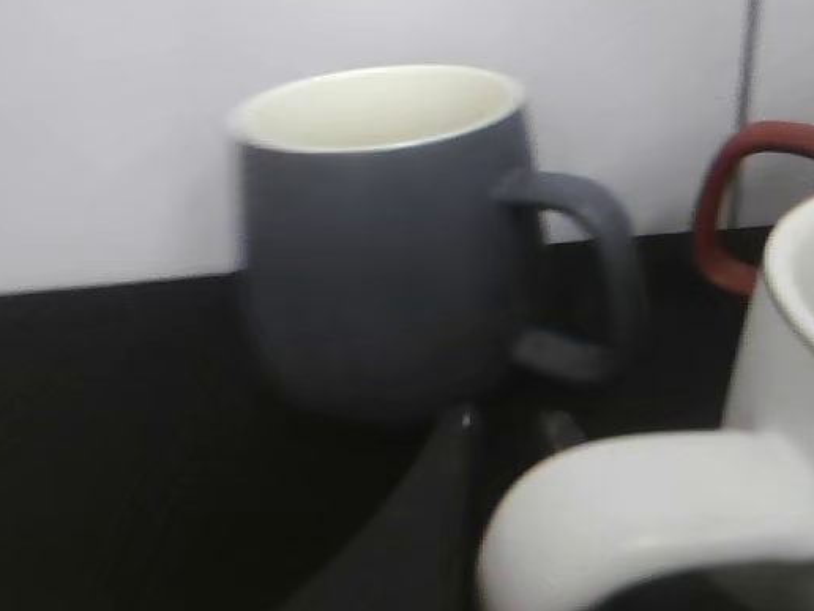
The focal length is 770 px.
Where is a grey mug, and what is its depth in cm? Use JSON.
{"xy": [395, 196], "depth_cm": 18.1}
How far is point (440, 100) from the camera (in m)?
0.239
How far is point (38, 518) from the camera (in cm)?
18.7
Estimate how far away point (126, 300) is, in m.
0.280
